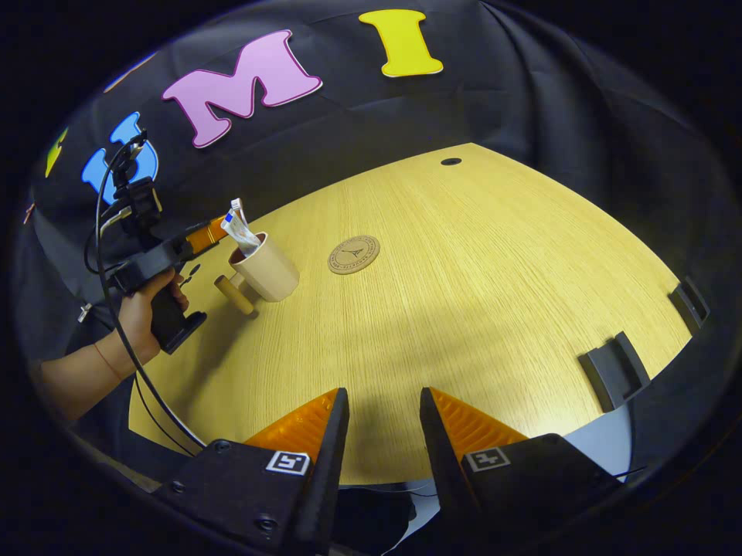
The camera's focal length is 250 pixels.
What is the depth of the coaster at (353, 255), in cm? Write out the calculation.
Actual size: about 9.3 cm
Opposite edges: (328, 267), (379, 242)
Size in pixels = sqrt((379 - 328)^2 + (267 - 242)^2) = 57 px
Distance from the camera = focal length * actual size / size in pixels = 250 * 9.3 / 57 = 40.8 cm
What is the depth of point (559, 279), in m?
0.231
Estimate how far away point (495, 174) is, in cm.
42.8
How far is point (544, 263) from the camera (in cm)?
25.4
